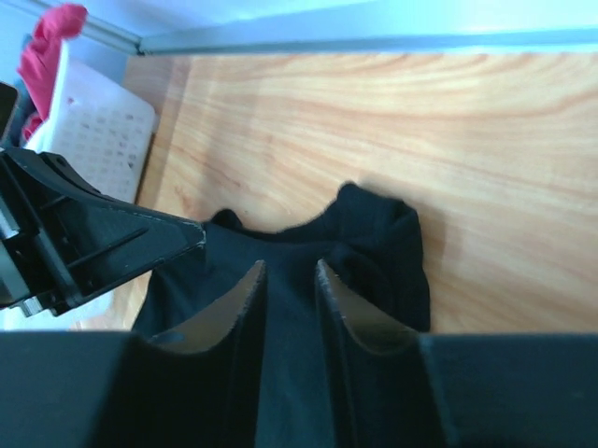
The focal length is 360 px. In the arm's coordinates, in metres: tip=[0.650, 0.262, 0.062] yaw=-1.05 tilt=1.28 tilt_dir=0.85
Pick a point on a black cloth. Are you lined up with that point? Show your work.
Black cloth: pixel (366, 235)
Going straight down, the gripper lands at: (352, 278)
Offset right in the image ≈ 0.020 m
Offset up in the image ≈ 0.016 m
Image right, in the arm's axes = (cos(yaw), sin(yaw)) = (cos(-1.05), sin(-1.05)) = (0.498, -0.867)
Image up, in the arm's axes = (-sin(yaw), cos(yaw)) = (0.867, 0.498)
Move = offset right × image right + offset up × image up = 0.020 × (0.498, -0.867) + 0.016 × (0.867, 0.498) = (0.024, -0.009) m
New position = tip + move = (0.650, 0.262) + (0.024, -0.009) = (0.674, 0.253) m
Distance to move = √(0.024² + (-0.009)²) = 0.026 m
Lined up (within 0.02 m)? 0.026 ≥ 0.02, so no
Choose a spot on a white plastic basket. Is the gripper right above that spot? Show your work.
White plastic basket: pixel (98, 126)
Going straight down, the gripper lands at: (352, 278)
Offset right in the image ≈ -0.269 m
Offset up in the image ≈ 0.175 m
Image right, in the arm's axes = (cos(yaw), sin(yaw)) = (cos(-1.05), sin(-1.05)) = (0.498, -0.867)
Image up, in the arm's axes = (-sin(yaw), cos(yaw)) = (0.867, 0.498)
Move = offset right × image right + offset up × image up = -0.269 × (0.498, -0.867) + 0.175 × (0.867, 0.498) = (0.018, 0.320) m
New position = tip + move = (0.650, 0.262) + (0.018, 0.320) = (0.668, 0.582) m
Distance to move = √(0.018² + 0.320²) = 0.321 m
Lined up (within 0.02 m)? 0.321 ≥ 0.02, so no
